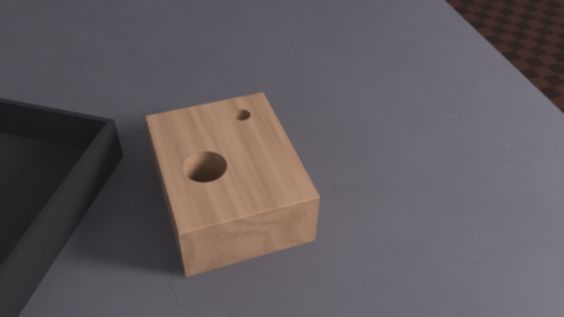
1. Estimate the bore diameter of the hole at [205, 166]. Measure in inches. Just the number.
1.0
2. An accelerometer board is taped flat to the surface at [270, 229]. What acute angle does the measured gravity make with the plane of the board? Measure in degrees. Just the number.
0
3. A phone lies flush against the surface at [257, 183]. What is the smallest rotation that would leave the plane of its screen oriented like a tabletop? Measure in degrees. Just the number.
0
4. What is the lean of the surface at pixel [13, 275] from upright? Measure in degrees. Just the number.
0
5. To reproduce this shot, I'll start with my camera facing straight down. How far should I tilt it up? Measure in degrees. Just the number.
45
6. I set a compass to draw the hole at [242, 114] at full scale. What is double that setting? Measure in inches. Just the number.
0.4
